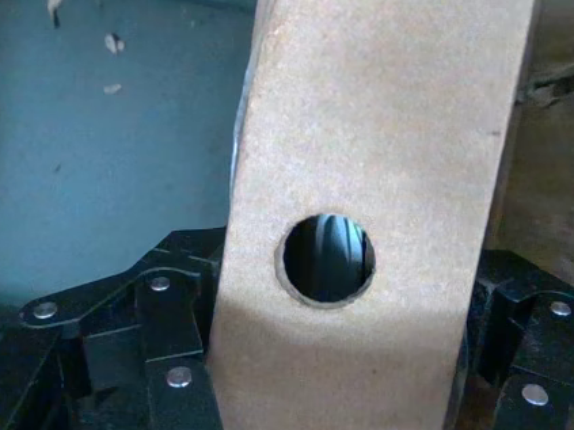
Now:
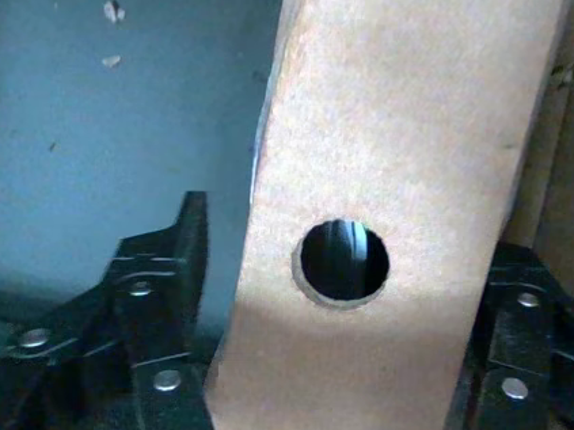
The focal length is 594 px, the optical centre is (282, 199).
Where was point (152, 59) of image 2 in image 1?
[150, 86]
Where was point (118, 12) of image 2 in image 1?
[118, 44]
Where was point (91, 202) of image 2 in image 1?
[94, 220]
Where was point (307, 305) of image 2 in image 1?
[291, 306]
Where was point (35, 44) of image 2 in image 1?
[41, 74]
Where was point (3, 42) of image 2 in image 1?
[11, 73]
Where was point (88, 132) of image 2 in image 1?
[91, 154]
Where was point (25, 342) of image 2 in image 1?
on the gripper
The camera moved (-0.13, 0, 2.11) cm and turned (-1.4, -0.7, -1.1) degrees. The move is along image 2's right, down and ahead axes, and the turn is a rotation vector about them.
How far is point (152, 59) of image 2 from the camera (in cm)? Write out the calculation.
Same point in image 1: (150, 86)
Lens distortion: small
Without the rotation = (150, 86) rotated by (1.4, 0.7, 1.1) degrees = (159, 69)
Disparity in y = 69 − 59 = 10 px
Pixels from centre = 69 − 199 = -130 px
Depth = (focal length × move down − pixels from centre × move ahead) ÷ disparity = (594 × 0 − (-130) × 2.11) ÷ 10 = (0 − (-274.3)) ÷ 10 = 274.3 ÷ 10 = 27.4 cm
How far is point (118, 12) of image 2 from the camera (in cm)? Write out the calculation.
Same point in image 1: (118, 44)
Lens distortion: small
Without the rotation = (118, 44) rotated by (1.4, 0.7, 1.1) degrees = (128, 26)
Disparity in y = 26 − 12 = 14 px
Pixels from centre = 26 − 199 = -173 px
Depth = (focal length × move down − pixels from centre × move ahead) ÷ disparity = (594 × 0 − (-173) × 2.11) ÷ 14 = (0 − (-365.03)) ÷ 14 = 365.03 ÷ 14 = 26.1 cm
